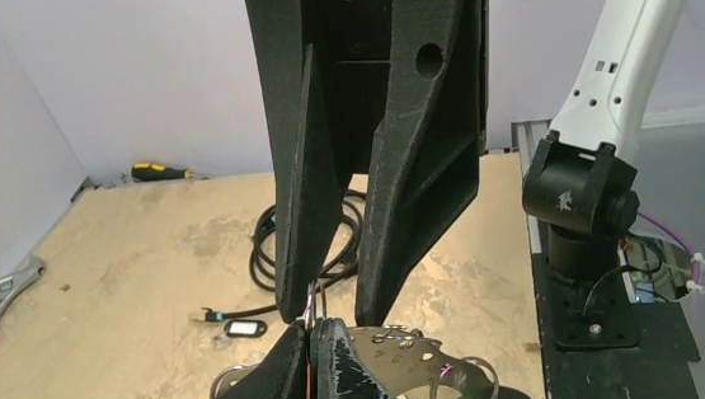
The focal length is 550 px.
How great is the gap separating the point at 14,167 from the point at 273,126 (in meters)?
0.823

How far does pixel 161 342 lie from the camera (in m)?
0.595

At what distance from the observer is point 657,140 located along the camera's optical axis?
0.689 m

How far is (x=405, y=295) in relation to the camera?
0.576 meters

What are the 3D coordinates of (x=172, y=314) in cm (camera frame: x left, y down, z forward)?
(21.2, 13.5, 62.9)

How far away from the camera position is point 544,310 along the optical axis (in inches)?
20.36

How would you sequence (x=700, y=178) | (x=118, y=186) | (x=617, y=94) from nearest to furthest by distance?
(x=617, y=94) < (x=700, y=178) < (x=118, y=186)

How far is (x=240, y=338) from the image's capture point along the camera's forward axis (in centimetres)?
57.6

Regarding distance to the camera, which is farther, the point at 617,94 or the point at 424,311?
the point at 424,311

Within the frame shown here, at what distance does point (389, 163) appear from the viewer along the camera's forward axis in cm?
16.1

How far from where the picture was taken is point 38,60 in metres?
0.852

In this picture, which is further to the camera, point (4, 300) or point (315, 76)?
point (4, 300)

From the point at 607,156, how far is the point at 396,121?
1.085ft

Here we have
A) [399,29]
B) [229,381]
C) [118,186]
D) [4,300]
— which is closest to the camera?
[399,29]

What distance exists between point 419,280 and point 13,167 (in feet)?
2.146

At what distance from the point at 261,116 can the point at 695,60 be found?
0.588m

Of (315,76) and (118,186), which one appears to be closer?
(315,76)

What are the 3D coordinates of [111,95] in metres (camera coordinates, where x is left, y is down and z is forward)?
(0.383, -0.163, 0.871)

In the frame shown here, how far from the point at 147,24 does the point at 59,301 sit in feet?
1.312

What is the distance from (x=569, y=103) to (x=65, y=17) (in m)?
0.709

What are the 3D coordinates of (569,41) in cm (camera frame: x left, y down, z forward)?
(-27.2, -19.7, 70.0)

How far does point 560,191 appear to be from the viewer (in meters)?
0.453

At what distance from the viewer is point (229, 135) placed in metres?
0.876
